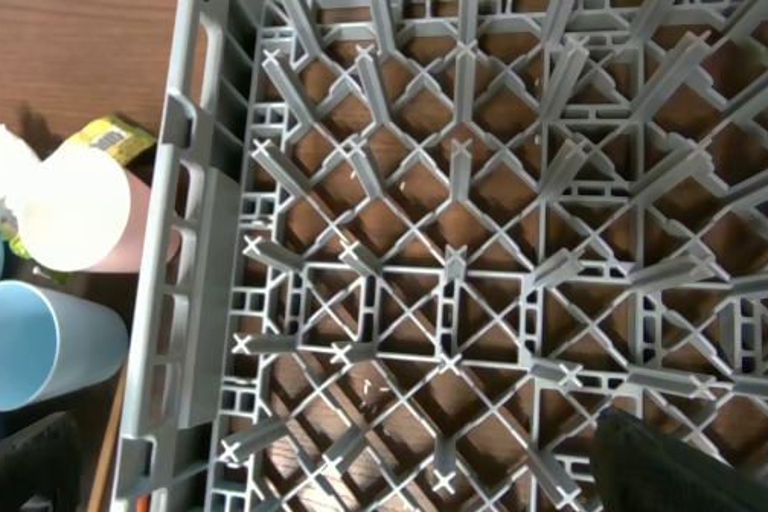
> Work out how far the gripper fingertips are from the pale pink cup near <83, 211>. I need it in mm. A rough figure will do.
Approx. 263 millimetres.
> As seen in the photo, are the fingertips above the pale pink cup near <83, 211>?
No.
